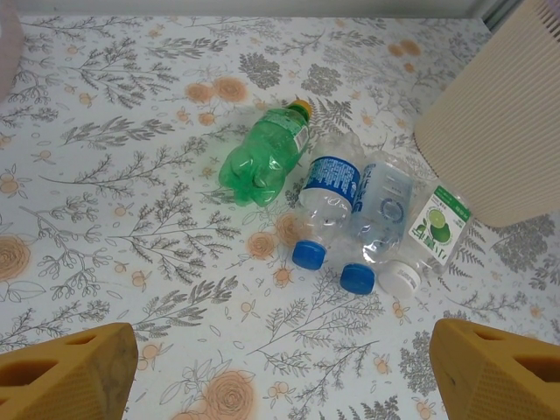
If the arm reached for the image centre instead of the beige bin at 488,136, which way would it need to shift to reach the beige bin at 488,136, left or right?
right
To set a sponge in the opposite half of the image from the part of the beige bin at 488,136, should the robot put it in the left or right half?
left
